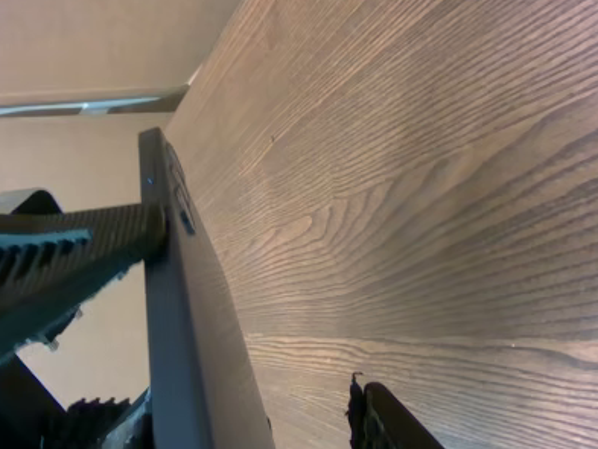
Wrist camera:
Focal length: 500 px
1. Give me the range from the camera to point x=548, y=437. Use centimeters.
About 29.3 cm
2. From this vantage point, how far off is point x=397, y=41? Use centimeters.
About 34.3 cm
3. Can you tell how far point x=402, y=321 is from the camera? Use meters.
About 0.391 m
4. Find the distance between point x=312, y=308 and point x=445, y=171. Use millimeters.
About 237 mm
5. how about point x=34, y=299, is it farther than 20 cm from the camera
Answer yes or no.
No
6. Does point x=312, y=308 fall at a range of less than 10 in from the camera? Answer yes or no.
No
